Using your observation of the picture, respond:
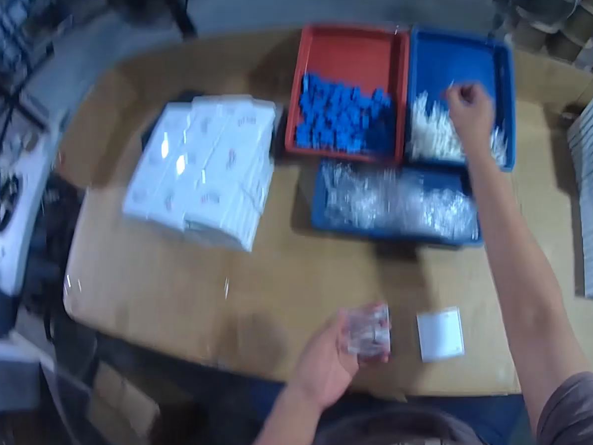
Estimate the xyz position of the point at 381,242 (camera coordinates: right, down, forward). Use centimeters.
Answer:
(16.2, 3.9, 57.2)

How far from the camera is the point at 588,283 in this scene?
438mm

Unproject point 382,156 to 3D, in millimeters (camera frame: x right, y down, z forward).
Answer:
(173, -137, 600)

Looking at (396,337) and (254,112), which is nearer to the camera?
(396,337)

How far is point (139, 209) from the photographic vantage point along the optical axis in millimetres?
575

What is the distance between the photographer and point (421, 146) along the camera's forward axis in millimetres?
572

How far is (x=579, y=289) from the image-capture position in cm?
45.9

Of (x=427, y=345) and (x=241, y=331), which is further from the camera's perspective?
(x=241, y=331)

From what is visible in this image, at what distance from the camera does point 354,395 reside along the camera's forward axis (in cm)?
58.5

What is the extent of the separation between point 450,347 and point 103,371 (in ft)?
4.368

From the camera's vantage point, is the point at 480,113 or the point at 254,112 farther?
the point at 254,112

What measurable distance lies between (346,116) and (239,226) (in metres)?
0.312

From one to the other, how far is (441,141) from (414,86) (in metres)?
0.139

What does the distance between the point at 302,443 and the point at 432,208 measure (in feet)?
1.574

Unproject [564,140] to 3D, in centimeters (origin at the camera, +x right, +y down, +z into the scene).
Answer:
(70.8, -24.9, 57.1)

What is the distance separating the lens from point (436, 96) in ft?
1.871

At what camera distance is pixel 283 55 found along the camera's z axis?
77.3cm

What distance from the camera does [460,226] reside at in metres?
0.541

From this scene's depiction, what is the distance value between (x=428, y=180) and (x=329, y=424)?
518mm

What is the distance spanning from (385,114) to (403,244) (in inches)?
10.97

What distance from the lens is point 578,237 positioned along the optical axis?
49.2cm
